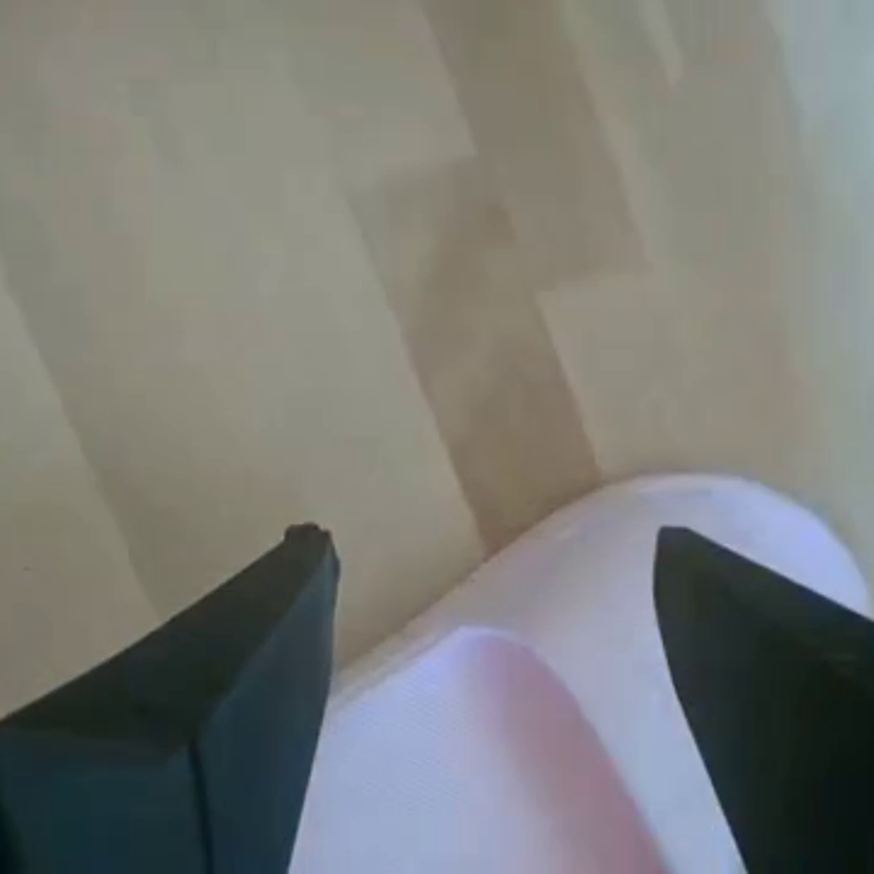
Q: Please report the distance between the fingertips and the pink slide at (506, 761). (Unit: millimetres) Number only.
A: 157
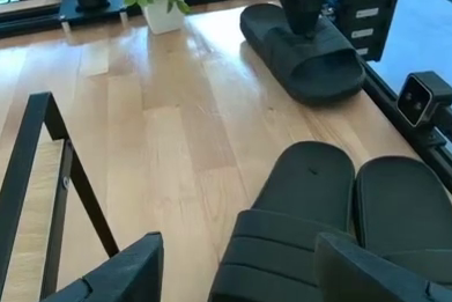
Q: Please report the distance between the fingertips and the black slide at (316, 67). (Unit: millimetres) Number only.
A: 430
